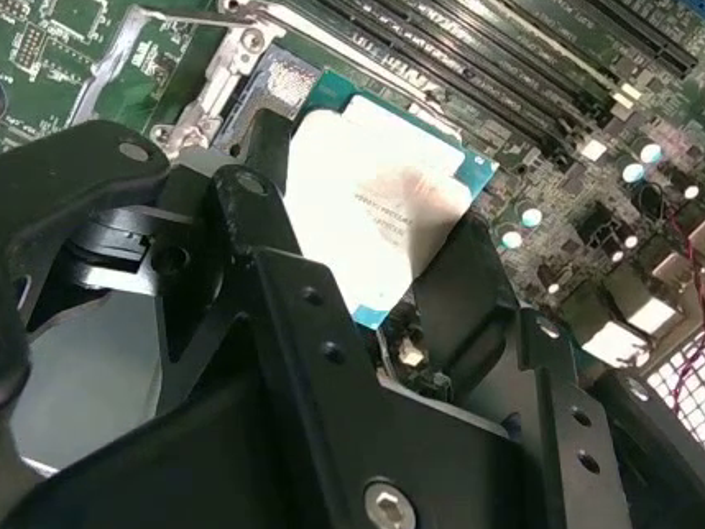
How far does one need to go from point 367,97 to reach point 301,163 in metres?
0.020

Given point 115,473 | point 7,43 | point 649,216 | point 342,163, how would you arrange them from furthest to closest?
point 649,216
point 7,43
point 342,163
point 115,473

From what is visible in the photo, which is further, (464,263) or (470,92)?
(470,92)

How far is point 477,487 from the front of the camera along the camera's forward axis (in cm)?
8.3

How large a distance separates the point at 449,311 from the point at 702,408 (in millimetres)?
155

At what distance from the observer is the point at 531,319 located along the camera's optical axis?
0.123 m

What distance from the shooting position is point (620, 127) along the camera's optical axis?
231 mm

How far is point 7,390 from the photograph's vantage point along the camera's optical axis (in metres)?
0.060

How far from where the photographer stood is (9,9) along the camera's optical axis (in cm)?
21.6

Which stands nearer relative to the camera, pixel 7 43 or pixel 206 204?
pixel 206 204

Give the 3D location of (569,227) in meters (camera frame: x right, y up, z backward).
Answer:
(0.090, 0.016, -0.275)

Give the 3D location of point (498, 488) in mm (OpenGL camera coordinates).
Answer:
(19, -28, -85)

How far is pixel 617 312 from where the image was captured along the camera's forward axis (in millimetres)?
273

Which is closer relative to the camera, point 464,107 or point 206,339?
point 206,339

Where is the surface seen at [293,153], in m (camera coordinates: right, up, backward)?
(-0.013, 0.024, -0.137)

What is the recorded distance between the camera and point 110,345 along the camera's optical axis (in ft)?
0.798

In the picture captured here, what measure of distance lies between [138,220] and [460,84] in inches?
6.54

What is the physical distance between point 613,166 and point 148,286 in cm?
21.1

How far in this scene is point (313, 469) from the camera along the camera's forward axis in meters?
0.065

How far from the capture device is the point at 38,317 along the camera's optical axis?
0.299 ft

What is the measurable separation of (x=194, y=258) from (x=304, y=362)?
0.042 meters

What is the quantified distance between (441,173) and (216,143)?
126 millimetres

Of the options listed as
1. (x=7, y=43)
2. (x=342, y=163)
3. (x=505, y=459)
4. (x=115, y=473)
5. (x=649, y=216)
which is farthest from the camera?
(x=649, y=216)
